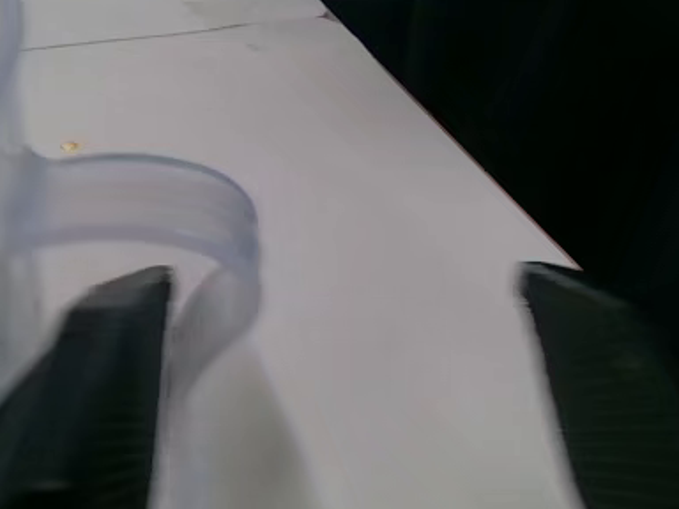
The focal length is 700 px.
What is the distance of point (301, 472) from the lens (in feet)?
0.476

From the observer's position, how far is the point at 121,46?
0.830 ft

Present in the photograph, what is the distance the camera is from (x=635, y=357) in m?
0.074

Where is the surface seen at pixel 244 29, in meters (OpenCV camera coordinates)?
(-0.040, -0.094, 0.287)

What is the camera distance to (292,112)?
0.249 metres

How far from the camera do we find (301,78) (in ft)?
0.885

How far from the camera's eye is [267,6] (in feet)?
1.020

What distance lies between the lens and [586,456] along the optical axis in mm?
84

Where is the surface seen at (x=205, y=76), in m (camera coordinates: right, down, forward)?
(-0.049, -0.066, 0.253)

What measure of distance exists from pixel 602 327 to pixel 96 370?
56mm

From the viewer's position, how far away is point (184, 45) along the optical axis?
0.266 m

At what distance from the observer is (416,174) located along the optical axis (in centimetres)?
24.0

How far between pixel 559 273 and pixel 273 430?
7.8 cm

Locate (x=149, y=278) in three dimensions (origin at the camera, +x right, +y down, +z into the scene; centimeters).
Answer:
(-2.5, 0.3, 8.9)
